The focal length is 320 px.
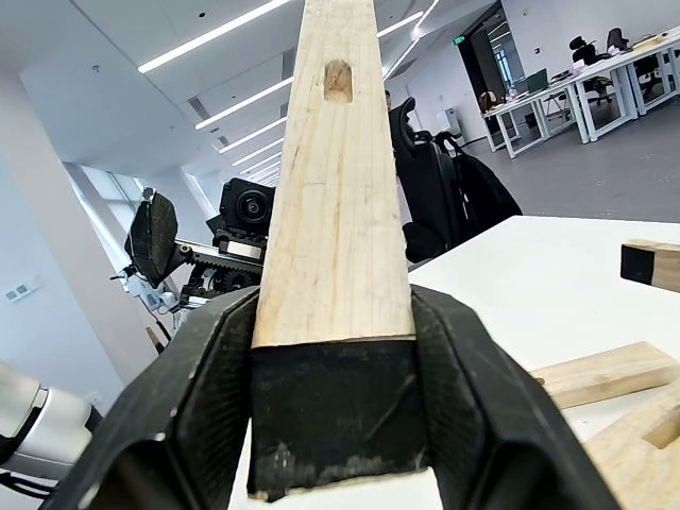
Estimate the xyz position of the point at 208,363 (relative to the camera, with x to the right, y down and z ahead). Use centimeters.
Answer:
(-2.4, 1.7, 6.0)

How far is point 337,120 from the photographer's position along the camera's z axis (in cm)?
10.7

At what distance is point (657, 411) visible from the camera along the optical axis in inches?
9.03

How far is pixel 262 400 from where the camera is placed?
0.073 m

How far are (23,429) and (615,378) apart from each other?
494mm

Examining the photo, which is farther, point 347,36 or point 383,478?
point 347,36

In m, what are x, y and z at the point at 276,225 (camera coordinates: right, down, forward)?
(-0.017, -0.014, 0.092)

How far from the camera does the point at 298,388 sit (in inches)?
2.88

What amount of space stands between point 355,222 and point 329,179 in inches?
0.73

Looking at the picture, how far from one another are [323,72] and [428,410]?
0.371 feet

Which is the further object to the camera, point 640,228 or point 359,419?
point 640,228

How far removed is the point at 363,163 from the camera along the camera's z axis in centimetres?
10.2

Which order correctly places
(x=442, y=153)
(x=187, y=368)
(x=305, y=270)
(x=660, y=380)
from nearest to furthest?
(x=187, y=368)
(x=305, y=270)
(x=660, y=380)
(x=442, y=153)

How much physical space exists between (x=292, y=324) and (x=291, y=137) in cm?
6.2

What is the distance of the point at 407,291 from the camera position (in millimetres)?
82

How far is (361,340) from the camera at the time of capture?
7.6 centimetres

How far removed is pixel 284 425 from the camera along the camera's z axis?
71 mm
